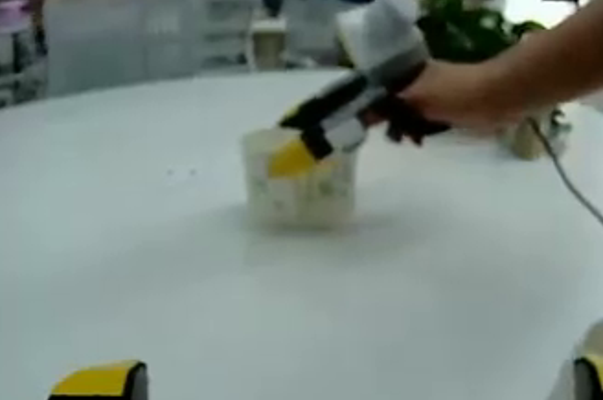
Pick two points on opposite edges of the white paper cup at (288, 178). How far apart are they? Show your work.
Actual size ~ 11.1 cm
Opposite edges: (245, 178), (353, 178)
Apparent size = 353 - 245 = 108 px
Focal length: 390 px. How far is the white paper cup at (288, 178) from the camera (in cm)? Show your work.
Depth = focal length * actual size / apparent size = 390 * 11.1 / 108 = 40.1 cm
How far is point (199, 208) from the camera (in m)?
0.423
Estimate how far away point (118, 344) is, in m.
0.242
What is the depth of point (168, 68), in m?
0.953
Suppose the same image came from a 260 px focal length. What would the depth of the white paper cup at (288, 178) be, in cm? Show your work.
Depth = focal length * actual size / apparent size = 260 * 11.1 / 108 = 26.7 cm
